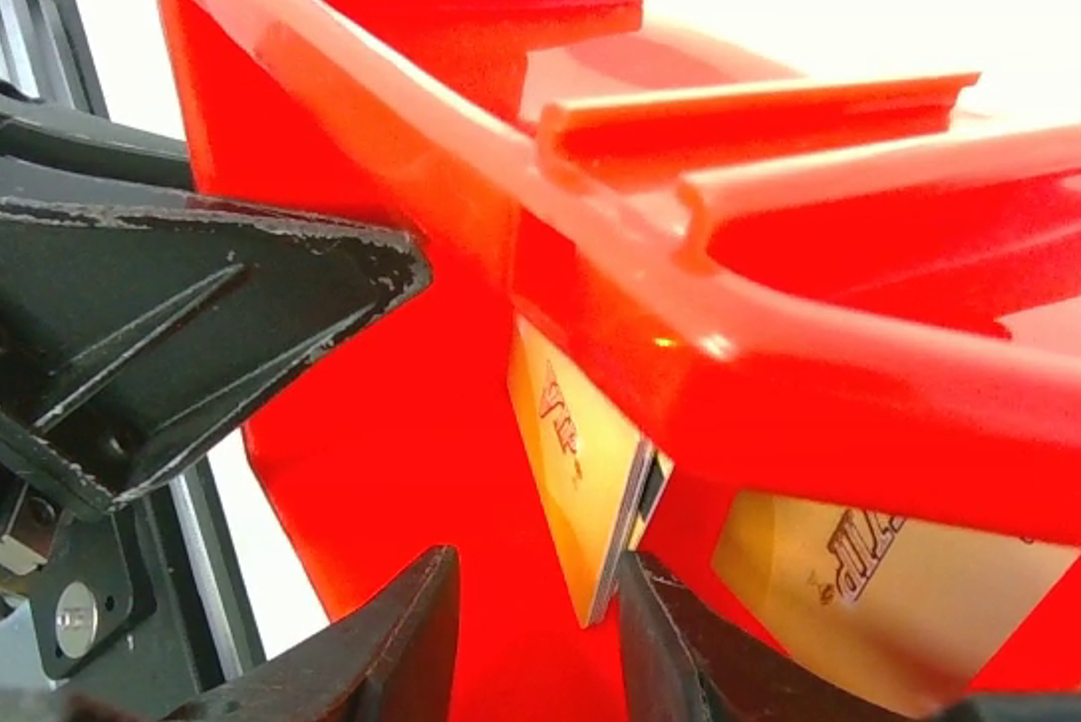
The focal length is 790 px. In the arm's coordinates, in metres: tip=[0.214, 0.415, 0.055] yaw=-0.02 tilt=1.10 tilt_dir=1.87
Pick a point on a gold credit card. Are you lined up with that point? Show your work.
Gold credit card: at (593, 462)
Where the gripper would land if it went straight down: (584, 571)
Gap right in the picture ~ 0.008 m
Gap up in the picture ~ 0.021 m
Picture right, in the arm's axes = (cos(yaw), sin(yaw)) = (cos(-0.02), sin(-0.02)) = (1.000, -0.020)
Picture up, in the arm's axes = (-sin(yaw), cos(yaw)) = (0.020, 1.000)
Move = gap right * picture right + gap up * picture up = 0.008 * (1.000, -0.020) + 0.021 * (0.020, 1.000) = (0.008, 0.021) m
Goal = tip + move = (0.214, 0.415) + (0.008, 0.021) = (0.222, 0.436) m
Distance to move = sqrt(0.008**2 + 0.021**2) = 0.022 m
Lined up (within 0.02 m)? 0.022 >= 0.02, so no
